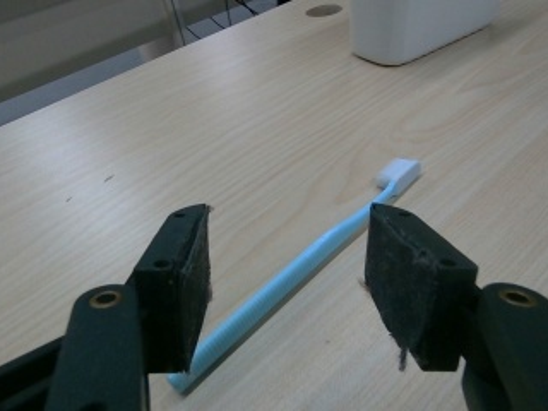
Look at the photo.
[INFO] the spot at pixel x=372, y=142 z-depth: 28.0cm.
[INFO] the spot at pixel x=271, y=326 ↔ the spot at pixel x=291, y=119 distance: 19.8cm.
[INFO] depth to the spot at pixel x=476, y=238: 20.1cm.
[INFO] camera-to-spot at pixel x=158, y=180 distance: 28.2cm.
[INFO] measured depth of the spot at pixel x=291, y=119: 32.4cm.
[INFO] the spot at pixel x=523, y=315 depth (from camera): 6.2cm.
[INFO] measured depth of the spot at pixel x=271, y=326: 17.8cm.
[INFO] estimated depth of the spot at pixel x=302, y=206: 23.8cm.
